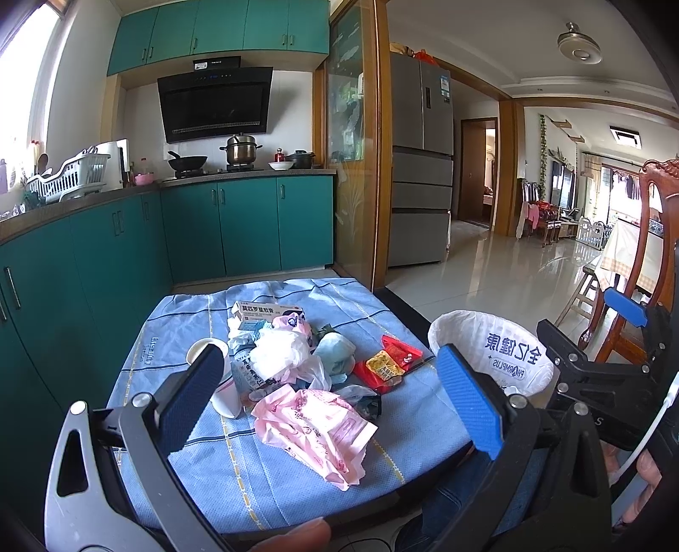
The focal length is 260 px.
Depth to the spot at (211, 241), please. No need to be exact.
About 171 cm.

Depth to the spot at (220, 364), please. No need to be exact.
About 11 cm.

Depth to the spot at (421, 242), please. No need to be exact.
About 212 cm.

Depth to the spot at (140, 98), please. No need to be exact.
About 145 cm.

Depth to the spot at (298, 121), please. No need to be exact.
About 207 cm.

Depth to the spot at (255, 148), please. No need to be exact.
About 183 cm.

